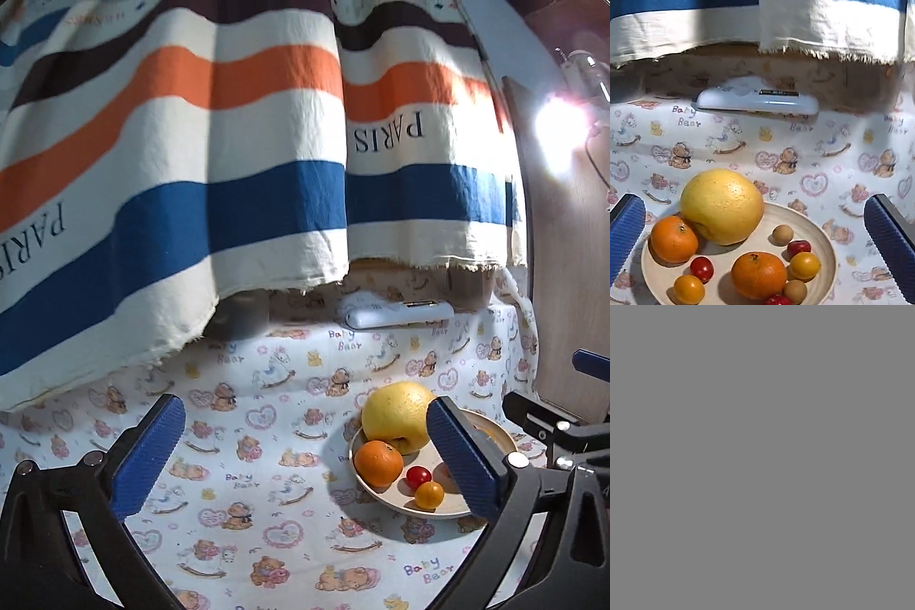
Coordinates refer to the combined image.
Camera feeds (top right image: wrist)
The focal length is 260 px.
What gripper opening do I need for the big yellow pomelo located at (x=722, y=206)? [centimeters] Somewhere near 8.4 centimeters.
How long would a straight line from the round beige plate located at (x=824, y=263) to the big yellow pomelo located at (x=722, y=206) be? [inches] About 4.8 inches apart.
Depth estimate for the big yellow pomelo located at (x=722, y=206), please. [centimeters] About 24.0 centimeters.
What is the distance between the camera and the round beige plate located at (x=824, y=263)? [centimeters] That's 23.4 centimeters.
